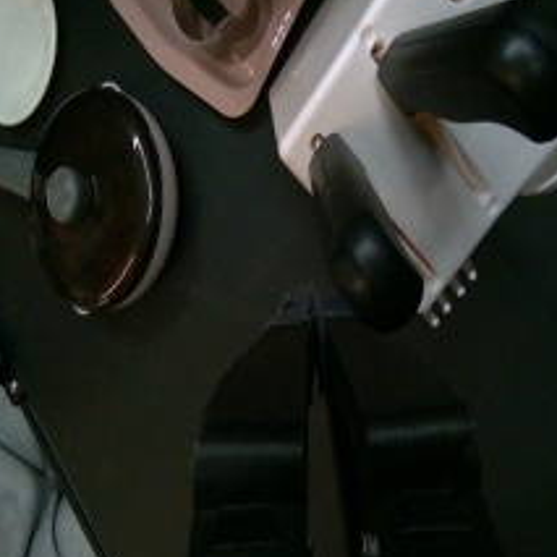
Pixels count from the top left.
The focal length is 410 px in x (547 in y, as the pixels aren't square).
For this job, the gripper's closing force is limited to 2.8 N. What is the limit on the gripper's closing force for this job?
2.8 N
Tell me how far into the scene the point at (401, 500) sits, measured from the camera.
0.072 meters.
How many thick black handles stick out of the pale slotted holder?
Two black handles stick out of the holder.
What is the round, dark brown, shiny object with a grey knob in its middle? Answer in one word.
Lid
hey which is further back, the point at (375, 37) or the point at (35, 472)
The point at (35, 472).
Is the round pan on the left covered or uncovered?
The pan is covered with its lid.
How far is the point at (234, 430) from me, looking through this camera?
0.075 meters.
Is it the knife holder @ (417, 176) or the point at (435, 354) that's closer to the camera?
The knife holder @ (417, 176).
